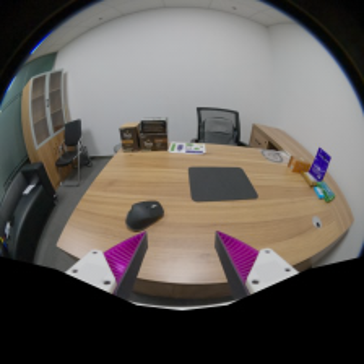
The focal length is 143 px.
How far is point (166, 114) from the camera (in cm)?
175.0
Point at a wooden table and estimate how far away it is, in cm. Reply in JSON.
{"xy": [196, 220], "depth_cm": 40.6}
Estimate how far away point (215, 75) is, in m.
1.378
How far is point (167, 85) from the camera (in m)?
1.503
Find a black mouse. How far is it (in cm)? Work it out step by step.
Position in the image: (145, 213)
Edges: (138, 203), (149, 225)
Span in the image = sqrt((149 - 138)^2 + (225 - 203)^2) = 25 px
True span ≈ 6.8 cm
Distance = focal length * true span / span in the image = 143 * 6.8 / 25 = 38.9 cm
